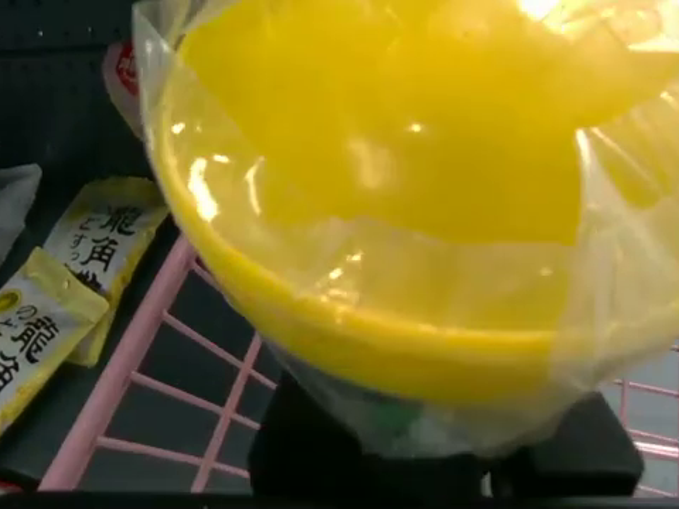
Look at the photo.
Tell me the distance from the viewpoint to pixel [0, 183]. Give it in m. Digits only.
0.557
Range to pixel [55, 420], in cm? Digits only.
40.7
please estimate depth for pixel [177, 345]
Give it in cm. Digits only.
41.1
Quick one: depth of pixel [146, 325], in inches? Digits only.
5.5
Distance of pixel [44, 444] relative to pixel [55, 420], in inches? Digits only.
0.7
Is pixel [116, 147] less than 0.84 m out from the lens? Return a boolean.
true
